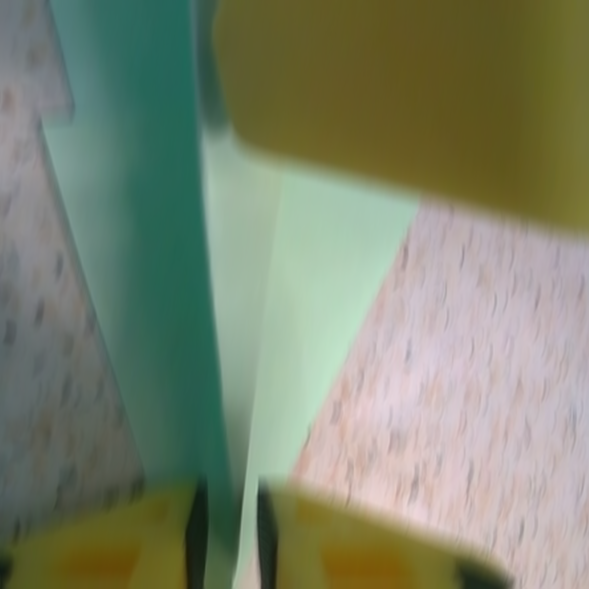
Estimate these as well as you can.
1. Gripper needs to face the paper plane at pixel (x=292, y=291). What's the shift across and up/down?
1.2cm right and 2.9cm up
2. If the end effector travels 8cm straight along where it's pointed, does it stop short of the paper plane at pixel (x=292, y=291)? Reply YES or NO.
NO
